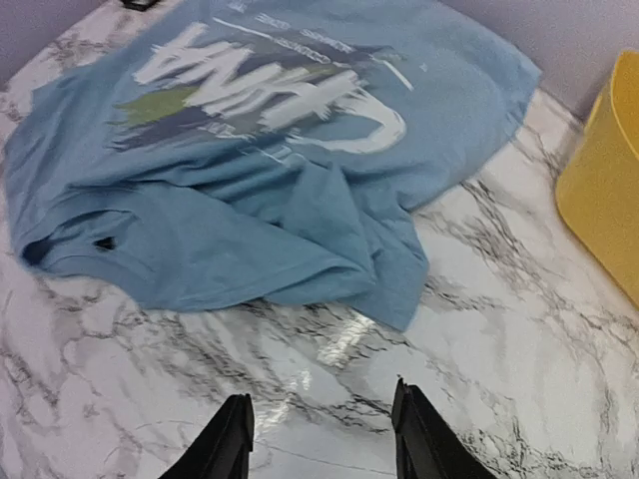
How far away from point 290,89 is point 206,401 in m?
0.284

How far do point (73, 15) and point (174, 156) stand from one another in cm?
52.7

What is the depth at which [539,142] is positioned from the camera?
0.968 feet

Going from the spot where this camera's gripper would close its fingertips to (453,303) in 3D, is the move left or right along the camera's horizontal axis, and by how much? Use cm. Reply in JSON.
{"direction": "right", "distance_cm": 10.4}

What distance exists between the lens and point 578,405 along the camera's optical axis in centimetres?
19.9

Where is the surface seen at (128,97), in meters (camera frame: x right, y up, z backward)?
(-0.209, 0.159, -0.332)

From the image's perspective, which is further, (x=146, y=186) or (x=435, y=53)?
(x=435, y=53)

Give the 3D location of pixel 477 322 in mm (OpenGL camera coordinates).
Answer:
(124, -64, -232)

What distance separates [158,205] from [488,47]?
424 mm

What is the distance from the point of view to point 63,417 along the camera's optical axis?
0.205m

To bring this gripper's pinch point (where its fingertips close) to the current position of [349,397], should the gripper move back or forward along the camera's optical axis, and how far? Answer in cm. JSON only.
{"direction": "forward", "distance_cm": 12.2}

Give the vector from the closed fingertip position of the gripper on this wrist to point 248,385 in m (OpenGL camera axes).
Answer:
(-0.045, -0.051, -0.126)

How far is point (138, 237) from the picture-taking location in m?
0.263

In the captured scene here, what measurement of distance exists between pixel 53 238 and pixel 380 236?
11.42 inches

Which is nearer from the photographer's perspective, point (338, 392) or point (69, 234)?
point (338, 392)

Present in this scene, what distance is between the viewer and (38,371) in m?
0.219

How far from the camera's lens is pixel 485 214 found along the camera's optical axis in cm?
26.5

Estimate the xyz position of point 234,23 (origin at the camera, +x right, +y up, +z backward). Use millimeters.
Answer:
(-99, 274, -376)

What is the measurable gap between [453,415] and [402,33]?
405 millimetres

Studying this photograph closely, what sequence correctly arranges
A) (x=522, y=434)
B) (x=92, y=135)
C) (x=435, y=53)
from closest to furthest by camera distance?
(x=522, y=434) < (x=92, y=135) < (x=435, y=53)

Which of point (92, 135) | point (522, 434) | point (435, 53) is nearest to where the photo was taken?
point (522, 434)

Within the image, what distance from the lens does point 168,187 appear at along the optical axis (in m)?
0.272

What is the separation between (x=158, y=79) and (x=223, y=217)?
0.218 meters

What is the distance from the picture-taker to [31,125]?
0.333m

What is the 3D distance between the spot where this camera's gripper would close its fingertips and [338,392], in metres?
0.136

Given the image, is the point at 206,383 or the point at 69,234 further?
the point at 69,234

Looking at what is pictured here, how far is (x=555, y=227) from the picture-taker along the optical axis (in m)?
0.259
